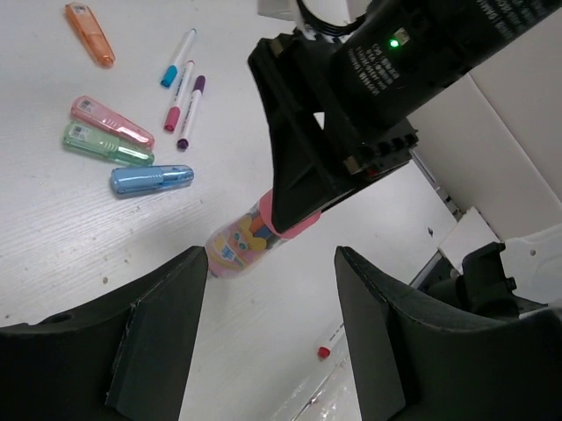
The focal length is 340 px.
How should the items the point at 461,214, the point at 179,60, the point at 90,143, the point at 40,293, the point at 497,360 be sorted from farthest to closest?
the point at 461,214, the point at 179,60, the point at 90,143, the point at 40,293, the point at 497,360

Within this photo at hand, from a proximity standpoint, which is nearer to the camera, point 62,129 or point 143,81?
point 62,129

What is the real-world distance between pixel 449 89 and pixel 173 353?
697 millimetres

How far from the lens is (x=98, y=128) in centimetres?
35.4

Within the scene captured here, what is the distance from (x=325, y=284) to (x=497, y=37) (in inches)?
12.80

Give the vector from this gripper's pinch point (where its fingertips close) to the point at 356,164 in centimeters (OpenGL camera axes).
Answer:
(4.5, 4.3, -3.3)

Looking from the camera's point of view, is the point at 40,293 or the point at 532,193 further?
the point at 532,193

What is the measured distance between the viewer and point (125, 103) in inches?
15.30

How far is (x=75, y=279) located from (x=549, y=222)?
2.428ft

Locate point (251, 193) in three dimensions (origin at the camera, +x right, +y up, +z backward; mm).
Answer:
(-39, 27, -426)

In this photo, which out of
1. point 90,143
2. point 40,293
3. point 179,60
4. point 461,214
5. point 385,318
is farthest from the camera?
point 461,214

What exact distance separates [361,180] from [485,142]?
55.8 centimetres

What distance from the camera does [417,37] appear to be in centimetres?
15.4

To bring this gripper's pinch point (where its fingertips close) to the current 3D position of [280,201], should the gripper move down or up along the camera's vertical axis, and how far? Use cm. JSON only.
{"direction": "up", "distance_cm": 2.6}

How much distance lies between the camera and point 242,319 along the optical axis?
351 mm

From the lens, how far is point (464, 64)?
157mm

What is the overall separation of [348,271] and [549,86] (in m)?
0.626

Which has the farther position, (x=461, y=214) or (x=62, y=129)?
(x=461, y=214)

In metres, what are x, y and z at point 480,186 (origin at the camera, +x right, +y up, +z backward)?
(0.390, 0.057, -0.673)

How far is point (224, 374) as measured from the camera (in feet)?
1.045

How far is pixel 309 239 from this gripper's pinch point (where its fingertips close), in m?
0.297

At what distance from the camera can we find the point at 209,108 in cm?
45.1

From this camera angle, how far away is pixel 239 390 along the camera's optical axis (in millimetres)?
319

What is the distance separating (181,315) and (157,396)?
0.026 m

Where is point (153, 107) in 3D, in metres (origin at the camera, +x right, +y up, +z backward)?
(-0.154, 0.128, -0.405)

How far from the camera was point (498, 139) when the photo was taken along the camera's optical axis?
619 mm

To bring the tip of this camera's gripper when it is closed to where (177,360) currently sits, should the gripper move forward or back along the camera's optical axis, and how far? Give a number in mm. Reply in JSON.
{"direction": "back", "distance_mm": 41}
